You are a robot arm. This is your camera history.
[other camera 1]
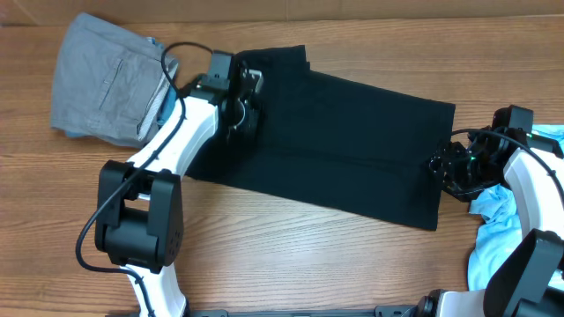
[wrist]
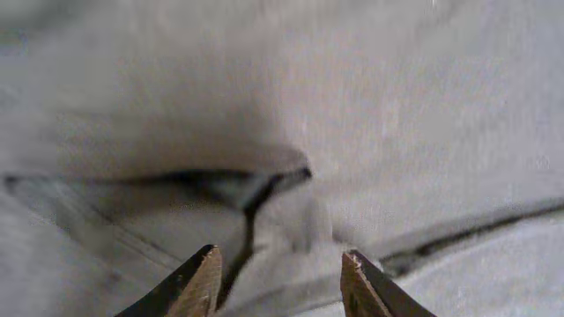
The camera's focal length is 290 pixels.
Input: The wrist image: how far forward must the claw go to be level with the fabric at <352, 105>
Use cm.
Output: 9
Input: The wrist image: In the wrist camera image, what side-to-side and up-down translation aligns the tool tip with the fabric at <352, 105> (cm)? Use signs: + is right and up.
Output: (4, 3)
